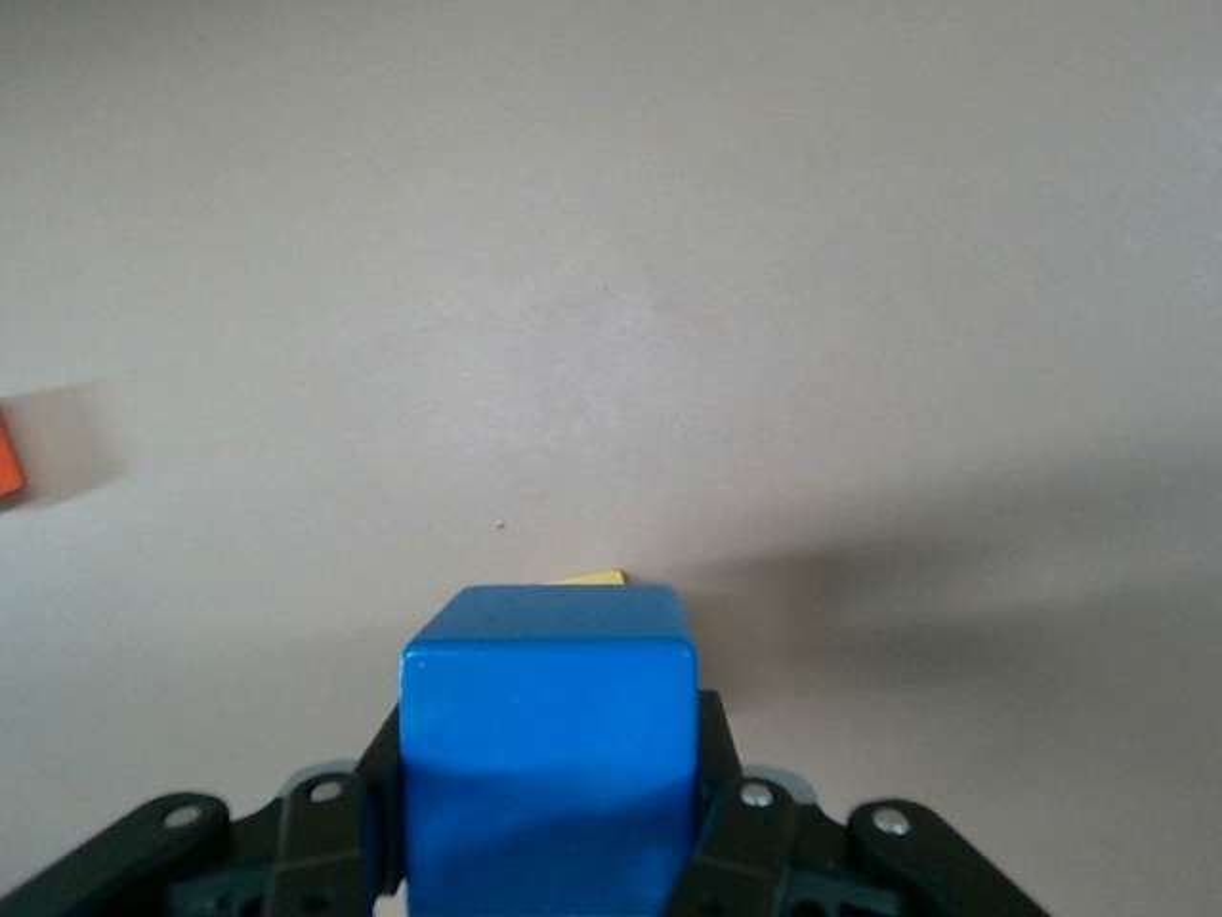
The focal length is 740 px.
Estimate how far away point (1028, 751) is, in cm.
30.2
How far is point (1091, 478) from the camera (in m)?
0.292
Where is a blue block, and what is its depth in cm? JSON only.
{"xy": [548, 705], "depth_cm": 12.1}
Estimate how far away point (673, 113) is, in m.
0.312
